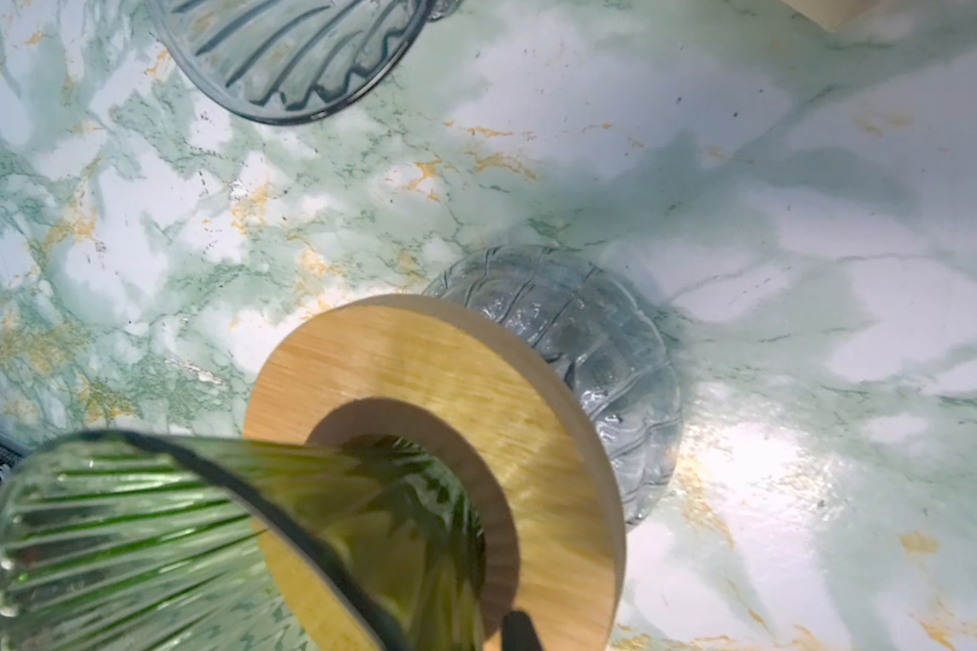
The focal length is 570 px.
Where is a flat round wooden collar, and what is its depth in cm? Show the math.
Position in the image: (488, 388)
Endpoints: (322, 313), (606, 643)
Apparent span = √((606 − 322)² + (643 − 313)²) = 435 px
Physical span ≈ 8.8 cm
Depth = focal length × physical span / apparent span = 570 × 8.8 / 435 = 11.5 cm
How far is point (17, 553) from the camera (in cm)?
9.5
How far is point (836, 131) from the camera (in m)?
0.17
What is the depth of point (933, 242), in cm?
16.4
